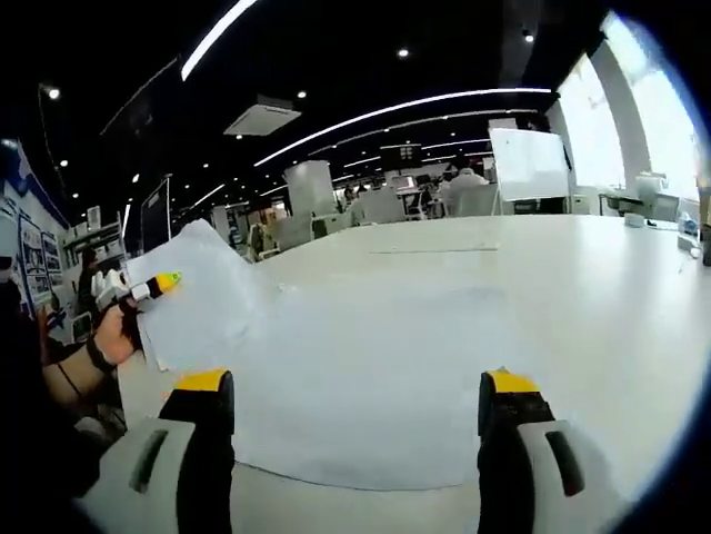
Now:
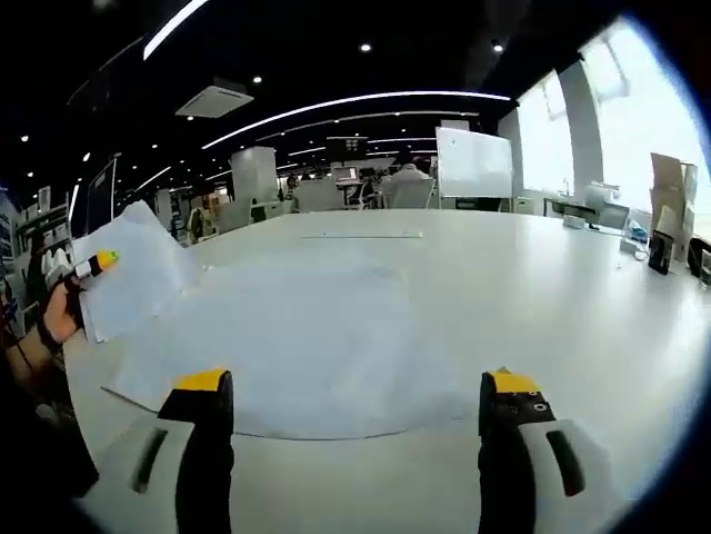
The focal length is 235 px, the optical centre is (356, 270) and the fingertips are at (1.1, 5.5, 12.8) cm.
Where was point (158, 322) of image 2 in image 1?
[229, 348]
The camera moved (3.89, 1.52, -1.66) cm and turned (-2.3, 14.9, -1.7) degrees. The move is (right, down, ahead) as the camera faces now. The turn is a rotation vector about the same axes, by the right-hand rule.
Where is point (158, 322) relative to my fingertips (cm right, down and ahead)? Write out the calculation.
In image 1: (229, 348)
Lens distortion: too large to triangulate
Depth ~ 20.8 cm
Right of the camera ~ -24.5 cm
Down from the camera ~ 6.4 cm
From the fingertips = (right, down, depth) - fingertips = (-24.5, 6.4, 20.8) - (1.1, 5.5, 12.8) = (-25.6, 0.9, 8.0) cm
Between the fingers? no
